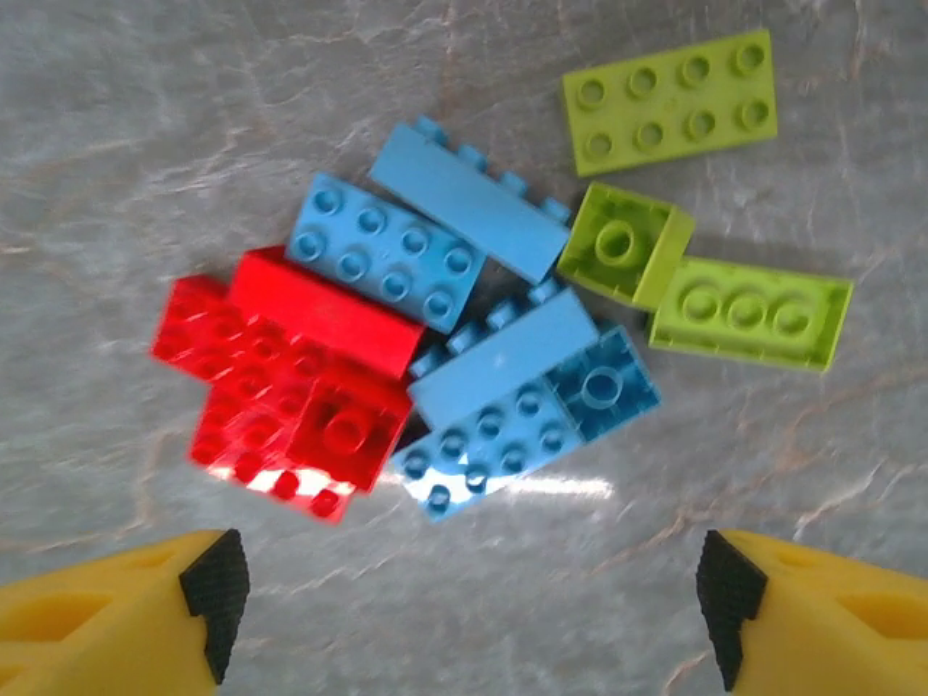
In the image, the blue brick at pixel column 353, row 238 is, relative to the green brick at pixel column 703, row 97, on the left.
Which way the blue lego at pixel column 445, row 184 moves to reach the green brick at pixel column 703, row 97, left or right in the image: right.
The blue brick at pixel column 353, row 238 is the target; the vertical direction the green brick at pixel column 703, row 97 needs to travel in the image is down.
